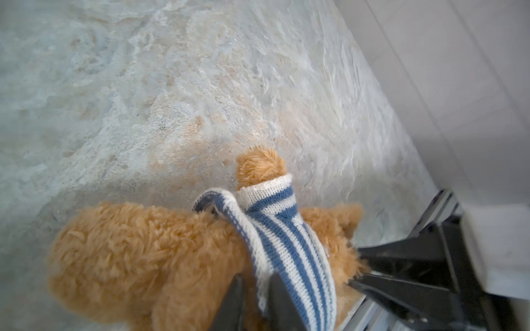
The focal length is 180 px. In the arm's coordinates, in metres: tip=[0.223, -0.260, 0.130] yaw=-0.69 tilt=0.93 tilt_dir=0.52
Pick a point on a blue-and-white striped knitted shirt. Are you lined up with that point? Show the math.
Blue-and-white striped knitted shirt: pixel (286, 248)
Where the gripper would land if lowered vertically: (253, 283)
Error right in the picture ≈ 0.016 m
Error up in the picture ≈ 0.016 m
Picture right, in the arm's axes = (cos(yaw), sin(yaw)) = (cos(-0.69), sin(-0.69)) = (0.771, -0.637)
Picture up, in the arm's axes = (-sin(yaw), cos(yaw)) = (0.637, 0.771)
Move = error right * picture right + error up * picture up = 0.016 * (0.771, -0.637) + 0.016 * (0.637, 0.771) = (0.023, 0.002) m
New position = tip + move = (0.223, -0.260) + (0.023, 0.002) = (0.246, -0.258) m
Length of the move = sqrt(0.023^2 + 0.002^2) = 0.023 m
Lined up (within 0.02 m)? 0.023 >= 0.02, so no
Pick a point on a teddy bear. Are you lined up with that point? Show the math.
Teddy bear: pixel (144, 267)
Where the gripper would land if lowered vertically: (253, 283)
Error right in the picture ≈ -0.052 m
Error up in the picture ≈ 0.008 m
Picture right, in the arm's axes = (cos(yaw), sin(yaw)) = (cos(-0.69), sin(-0.69)) = (0.771, -0.637)
Picture up, in the arm's axes = (-sin(yaw), cos(yaw)) = (0.637, 0.771)
Move = error right * picture right + error up * picture up = -0.052 * (0.771, -0.637) + 0.008 * (0.637, 0.771) = (-0.035, 0.039) m
New position = tip + move = (0.223, -0.260) + (-0.035, 0.039) = (0.188, -0.221) m
Length of the move = sqrt((-0.035)^2 + 0.039^2) = 0.052 m
Lined up (within 0.02 m)? 0.052 >= 0.02, so no
